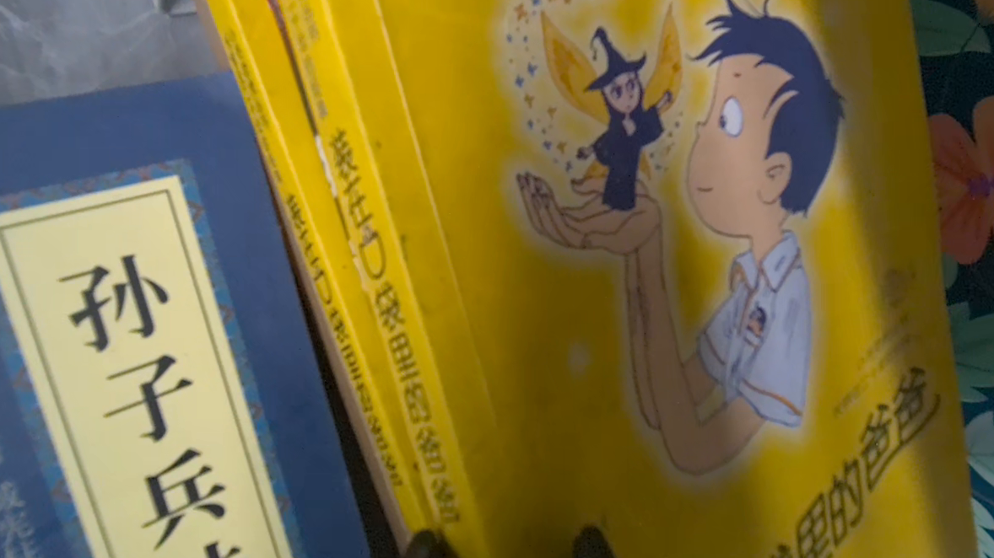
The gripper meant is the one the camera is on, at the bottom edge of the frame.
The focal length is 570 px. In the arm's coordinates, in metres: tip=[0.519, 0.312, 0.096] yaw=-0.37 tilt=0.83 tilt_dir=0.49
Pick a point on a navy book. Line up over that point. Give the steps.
Navy book: at (13, 533)
Spot straight below the gripper: (497, 556)
Offset right in the image ≈ -0.065 m
Offset up in the image ≈ 0.004 m
Image right, in the arm's axes = (cos(yaw), sin(yaw)) = (cos(-0.37), sin(-0.37)) = (0.932, -0.362)
Image up, in the arm's axes = (-sin(yaw), cos(yaw)) = (0.362, 0.932)
Move = offset right × image right + offset up × image up = -0.065 × (0.932, -0.362) + 0.004 × (0.362, 0.932) = (-0.059, 0.027) m
Target = tip + move = (0.519, 0.312) + (-0.059, 0.027) = (0.460, 0.339) m
Distance to move = √((-0.059)² + 0.027²) = 0.065 m
Lined up already (within 0.02 m)? 0.065 ≥ 0.02, so no
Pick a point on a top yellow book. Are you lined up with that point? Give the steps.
Top yellow book: at (598, 24)
Spot straight below the gripper: (497, 556)
Offset right in the image ≈ 0.010 m
Offset up in the image ≈ 0.084 m
Image right, in the arm's axes = (cos(yaw), sin(yaw)) = (cos(-0.37), sin(-0.37)) = (0.932, -0.362)
Image up, in the arm's axes = (-sin(yaw), cos(yaw)) = (0.362, 0.932)
Move = offset right × image right + offset up × image up = 0.010 × (0.932, -0.362) + 0.084 × (0.362, 0.932) = (0.040, 0.075) m
Target = tip + move = (0.519, 0.312) + (0.040, 0.075) = (0.559, 0.387) m
Distance to move = √(0.040² + 0.075²) = 0.085 m
Lined up (within 0.02 m)? 0.085 ≥ 0.02, so no
